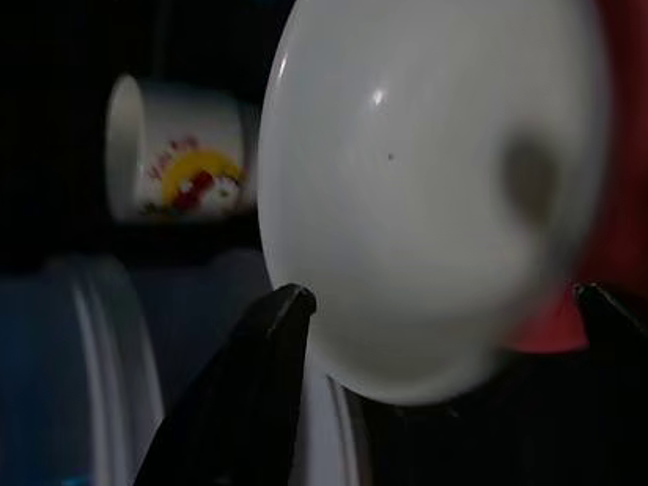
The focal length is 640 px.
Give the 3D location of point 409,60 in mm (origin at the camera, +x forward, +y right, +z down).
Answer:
(229, 31, -66)

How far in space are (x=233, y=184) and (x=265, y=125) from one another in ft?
0.409

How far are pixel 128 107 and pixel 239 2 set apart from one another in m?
0.107

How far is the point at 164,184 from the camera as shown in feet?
1.156

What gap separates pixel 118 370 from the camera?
277mm

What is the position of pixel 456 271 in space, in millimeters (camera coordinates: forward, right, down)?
(221, 46, 10)

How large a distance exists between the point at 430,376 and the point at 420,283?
0.049 m

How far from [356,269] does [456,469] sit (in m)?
0.097

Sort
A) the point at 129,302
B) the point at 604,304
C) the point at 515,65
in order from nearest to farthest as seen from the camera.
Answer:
the point at 604,304, the point at 515,65, the point at 129,302

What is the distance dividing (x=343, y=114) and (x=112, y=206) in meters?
0.185

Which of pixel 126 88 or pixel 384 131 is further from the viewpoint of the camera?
pixel 126 88

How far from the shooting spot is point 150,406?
0.894ft

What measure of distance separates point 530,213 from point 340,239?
78 millimetres

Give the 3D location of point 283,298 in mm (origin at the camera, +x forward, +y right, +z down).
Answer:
(100, -6, 8)

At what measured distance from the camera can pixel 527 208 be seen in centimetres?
19.7

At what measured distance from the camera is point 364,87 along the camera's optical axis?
0.241 metres

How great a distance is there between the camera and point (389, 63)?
9.19 inches

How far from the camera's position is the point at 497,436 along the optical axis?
0.805 feet

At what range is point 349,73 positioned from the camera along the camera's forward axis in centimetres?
24.1

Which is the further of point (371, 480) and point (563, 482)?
point (371, 480)

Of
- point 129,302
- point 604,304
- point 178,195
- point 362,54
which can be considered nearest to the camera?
point 604,304

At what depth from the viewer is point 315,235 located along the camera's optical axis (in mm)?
248

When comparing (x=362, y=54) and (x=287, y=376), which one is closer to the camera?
(x=287, y=376)
